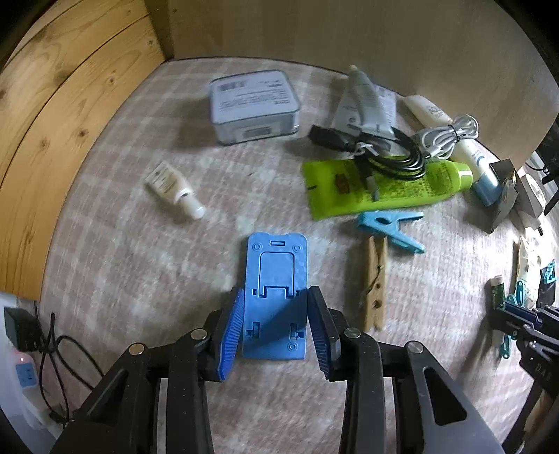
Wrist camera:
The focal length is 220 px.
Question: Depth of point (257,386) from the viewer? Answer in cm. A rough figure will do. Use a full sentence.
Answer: Point (257,386) appears at a camera distance of 11 cm.

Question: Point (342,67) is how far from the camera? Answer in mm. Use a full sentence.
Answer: In camera coordinates, point (342,67) has a depth of 191 mm.

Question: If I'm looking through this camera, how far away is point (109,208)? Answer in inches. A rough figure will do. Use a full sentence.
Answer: The estimated depth of point (109,208) from the camera is 6 in.

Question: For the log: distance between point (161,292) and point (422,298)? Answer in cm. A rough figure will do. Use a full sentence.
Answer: The distance from point (161,292) to point (422,298) is 19 cm.

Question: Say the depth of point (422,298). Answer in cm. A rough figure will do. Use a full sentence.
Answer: Relative to the camera, point (422,298) sits at a depth of 13 cm.

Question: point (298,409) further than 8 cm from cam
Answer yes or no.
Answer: yes

